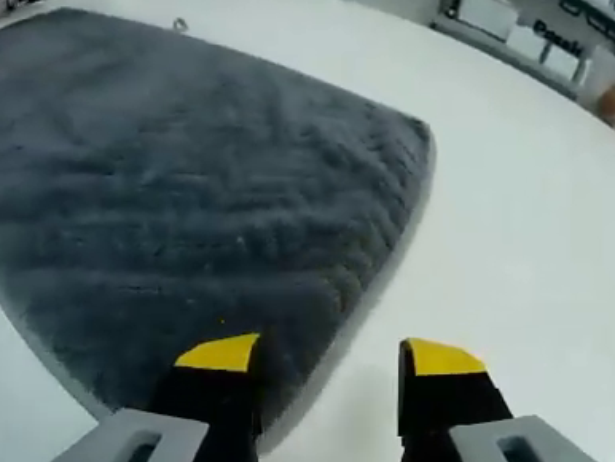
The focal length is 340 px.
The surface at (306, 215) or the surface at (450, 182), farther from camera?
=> the surface at (450, 182)
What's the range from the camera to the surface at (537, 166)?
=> 310 millimeters
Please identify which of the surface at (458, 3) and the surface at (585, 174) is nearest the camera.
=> the surface at (585, 174)
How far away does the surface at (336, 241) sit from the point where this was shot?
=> 176 millimeters
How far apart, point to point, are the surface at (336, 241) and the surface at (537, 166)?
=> 286 millimeters
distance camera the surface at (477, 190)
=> 245 millimeters
